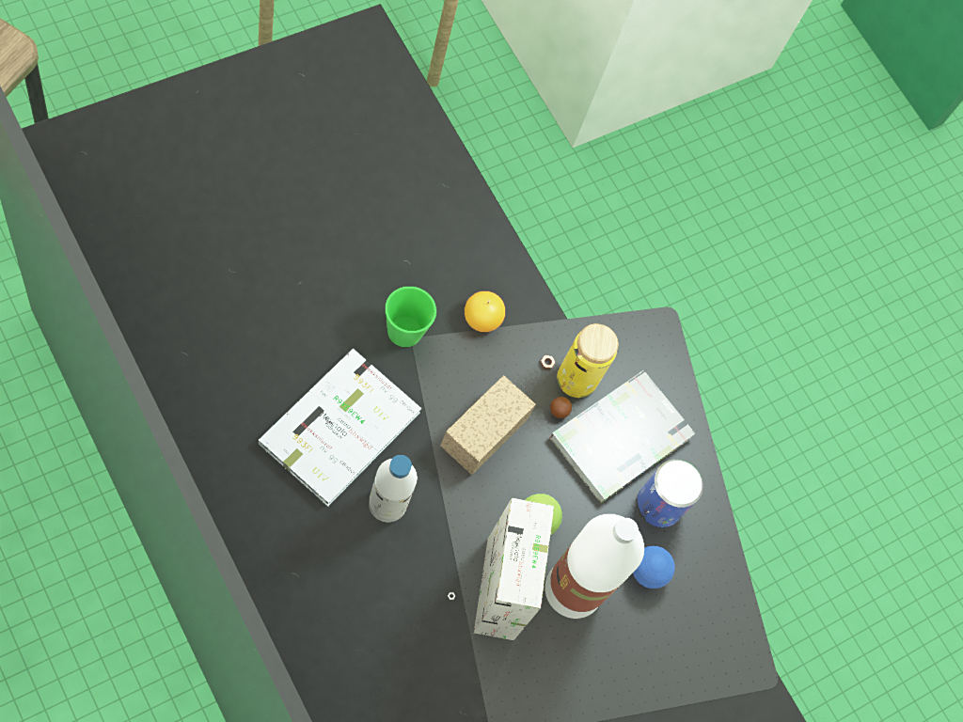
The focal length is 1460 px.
Looking through the camera, the spot at pixel (323, 468) is about 2.15 m away.
The range from the camera to the spot at pixel (180, 485) is 1.79 m.
The Euclidean distance from the spot at pixel (491, 410) to the can located at (670, 493) measures 0.29 m.
